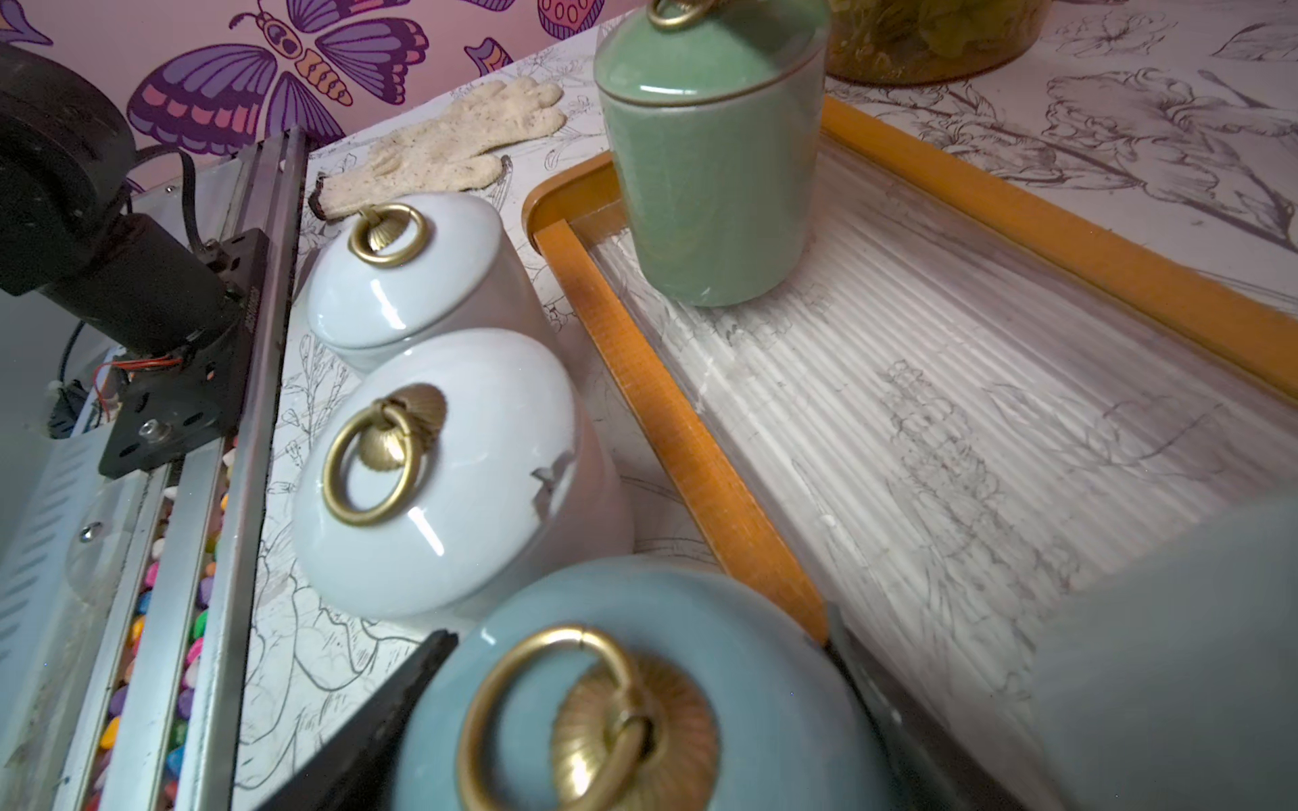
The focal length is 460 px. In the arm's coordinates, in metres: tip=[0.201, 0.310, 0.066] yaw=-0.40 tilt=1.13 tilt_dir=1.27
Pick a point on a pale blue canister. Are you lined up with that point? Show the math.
Pale blue canister: pixel (533, 703)
Spot straight below the gripper: (640, 658)
Error right in the picture ~ -0.006 m
Error up in the picture ~ -0.011 m
Picture right, in the arm's axes = (cos(yaw), sin(yaw)) = (cos(-0.40), sin(-0.40)) = (0.921, -0.389)
Picture up, in the arm's axes = (-sin(yaw), cos(yaw)) = (0.389, 0.921)
Move = error right * picture right + error up * picture up = -0.006 * (0.921, -0.389) + (-0.011) * (0.389, 0.921) = (-0.010, -0.008) m
New position = tip + move = (0.201, 0.310) + (-0.010, -0.008) = (0.191, 0.302) m
Distance to move = sqrt((-0.010)**2 + (-0.008)**2) = 0.013 m
Lined up (within 0.02 m)? 0.013 < 0.02, so yes
